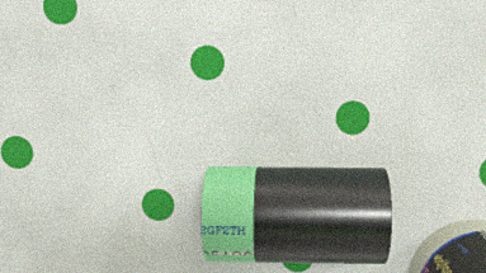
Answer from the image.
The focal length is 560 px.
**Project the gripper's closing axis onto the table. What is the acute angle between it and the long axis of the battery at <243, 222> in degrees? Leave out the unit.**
0

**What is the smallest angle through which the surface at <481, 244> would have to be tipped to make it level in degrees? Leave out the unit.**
90

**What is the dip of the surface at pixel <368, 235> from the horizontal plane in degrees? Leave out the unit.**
9

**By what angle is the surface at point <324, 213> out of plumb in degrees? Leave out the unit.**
74

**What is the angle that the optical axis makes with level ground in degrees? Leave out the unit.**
82

